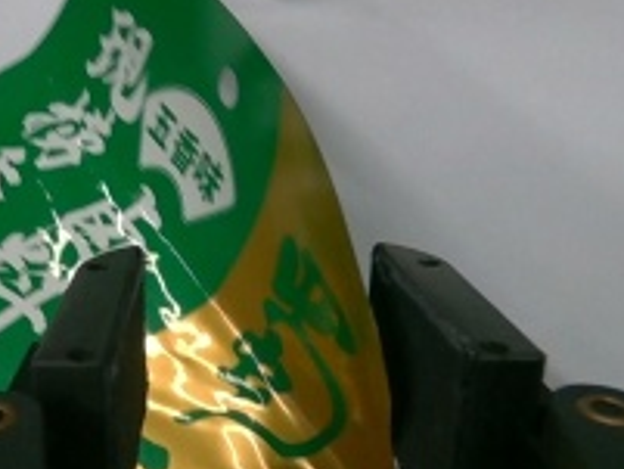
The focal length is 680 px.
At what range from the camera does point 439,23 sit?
0.188 metres

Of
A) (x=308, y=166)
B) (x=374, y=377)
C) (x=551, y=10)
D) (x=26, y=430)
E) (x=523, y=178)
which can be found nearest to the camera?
(x=26, y=430)

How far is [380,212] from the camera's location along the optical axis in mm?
161

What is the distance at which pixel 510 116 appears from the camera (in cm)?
17.1

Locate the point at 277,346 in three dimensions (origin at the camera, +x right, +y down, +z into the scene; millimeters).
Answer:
(-7, 22, 132)

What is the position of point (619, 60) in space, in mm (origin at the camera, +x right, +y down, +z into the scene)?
(72, -41, 175)

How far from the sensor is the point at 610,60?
175 mm

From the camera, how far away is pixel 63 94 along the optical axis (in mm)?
176

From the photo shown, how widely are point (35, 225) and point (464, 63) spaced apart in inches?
4.49

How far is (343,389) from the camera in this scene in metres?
0.120

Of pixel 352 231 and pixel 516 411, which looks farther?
pixel 352 231

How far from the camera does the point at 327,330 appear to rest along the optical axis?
12.8cm

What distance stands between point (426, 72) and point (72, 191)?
0.094 meters

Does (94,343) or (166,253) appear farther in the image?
(166,253)

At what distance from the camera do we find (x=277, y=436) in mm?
125

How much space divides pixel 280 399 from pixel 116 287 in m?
0.052

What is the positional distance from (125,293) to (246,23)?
0.134 meters

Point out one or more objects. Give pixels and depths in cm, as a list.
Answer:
- snack pouch [166,191]: 15.4 cm
